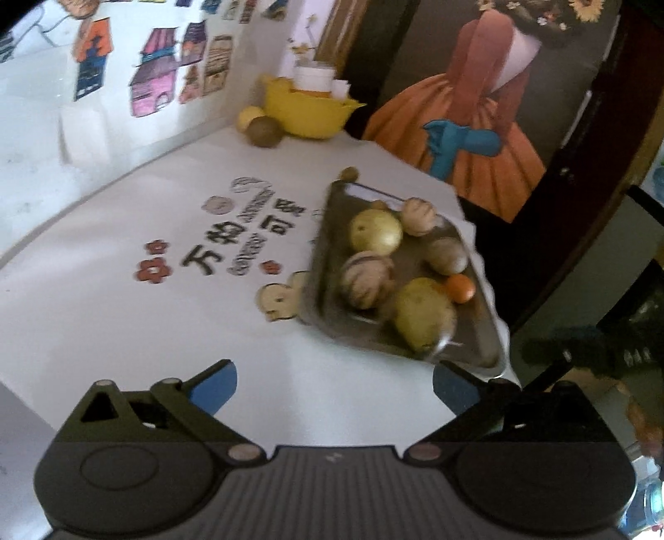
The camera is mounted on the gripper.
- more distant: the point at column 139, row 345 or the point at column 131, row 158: point at column 131, row 158
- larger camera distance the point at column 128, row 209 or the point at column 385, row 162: point at column 385, row 162
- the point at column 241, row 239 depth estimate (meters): 0.286
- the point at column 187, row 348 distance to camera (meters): 0.188
